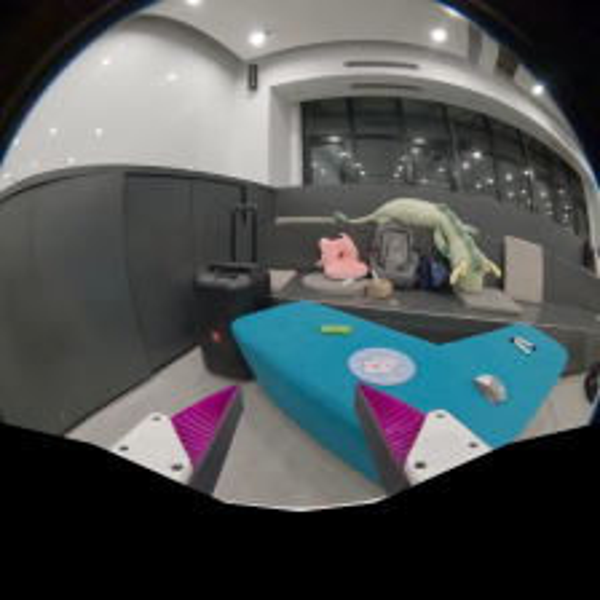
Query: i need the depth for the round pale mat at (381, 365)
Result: roughly 64.2 centimeters
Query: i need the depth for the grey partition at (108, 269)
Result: roughly 78.2 centimeters
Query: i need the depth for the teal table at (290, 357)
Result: roughly 70.8 centimeters
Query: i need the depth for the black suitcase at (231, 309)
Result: roughly 102.0 centimeters
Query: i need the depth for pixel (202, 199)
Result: roughly 134.4 centimeters
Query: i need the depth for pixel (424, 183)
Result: roughly 245.6 centimeters
